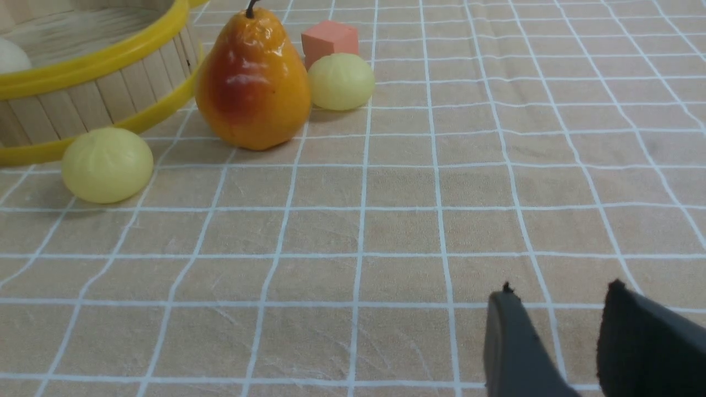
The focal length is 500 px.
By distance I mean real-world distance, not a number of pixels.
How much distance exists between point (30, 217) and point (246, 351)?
18.9 cm

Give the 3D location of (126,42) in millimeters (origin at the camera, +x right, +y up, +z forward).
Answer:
(-164, 114, 347)

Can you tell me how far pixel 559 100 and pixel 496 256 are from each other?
0.17 m

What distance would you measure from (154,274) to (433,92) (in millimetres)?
249

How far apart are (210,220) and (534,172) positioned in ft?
0.68

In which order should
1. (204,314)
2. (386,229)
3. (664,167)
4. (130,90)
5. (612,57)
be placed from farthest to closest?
(612,57)
(130,90)
(664,167)
(386,229)
(204,314)

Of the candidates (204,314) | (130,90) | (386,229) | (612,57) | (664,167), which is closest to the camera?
(204,314)

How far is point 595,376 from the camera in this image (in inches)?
8.66

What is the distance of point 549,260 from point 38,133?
13.46 inches

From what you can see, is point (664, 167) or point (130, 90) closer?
point (664, 167)

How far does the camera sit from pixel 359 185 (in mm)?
324

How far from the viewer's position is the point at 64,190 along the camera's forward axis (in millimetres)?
338

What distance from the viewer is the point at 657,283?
0.837ft

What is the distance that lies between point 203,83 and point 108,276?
13.1 centimetres

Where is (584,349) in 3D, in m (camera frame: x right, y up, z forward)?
(0.101, -0.065, 0.230)

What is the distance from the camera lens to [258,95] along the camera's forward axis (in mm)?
316

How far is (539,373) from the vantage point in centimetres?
8.2

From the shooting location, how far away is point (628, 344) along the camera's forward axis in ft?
0.32

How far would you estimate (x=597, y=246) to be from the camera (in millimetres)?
275

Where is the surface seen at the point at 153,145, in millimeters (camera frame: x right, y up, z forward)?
(-153, 45, 366)

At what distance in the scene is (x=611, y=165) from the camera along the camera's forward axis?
32.6 centimetres

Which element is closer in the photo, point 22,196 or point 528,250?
point 528,250
